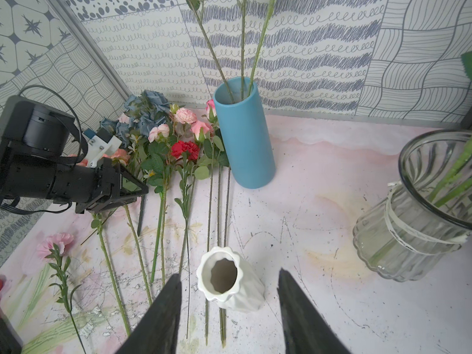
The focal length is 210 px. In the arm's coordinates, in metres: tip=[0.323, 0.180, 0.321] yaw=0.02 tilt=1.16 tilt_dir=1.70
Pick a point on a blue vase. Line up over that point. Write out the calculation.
Blue vase: at (244, 139)
Spot straight below the gripper: (274, 327)
Gap right in the picture: about -0.006 m
Gap up in the picture: about 0.231 m
Picture right, in the arm's axes = (cos(yaw), sin(yaw)) = (cos(0.02), sin(0.02)) = (1.000, 0.020)
Picture up, in the arm's axes = (-sin(yaw), cos(yaw)) = (-0.020, 1.000)
Move = gap right * picture right + gap up * picture up = -0.006 * (1.000, 0.020) + 0.231 * (-0.020, 1.000) = (-0.011, 0.231) m
New position = tip + move = (0.323, 0.180) + (-0.011, 0.231) = (0.312, 0.411) m
Distance to move = sqrt((-0.011)^2 + 0.231^2) = 0.231 m
Lined up to begin with (within 0.02 m)? 0.231 >= 0.02, so no
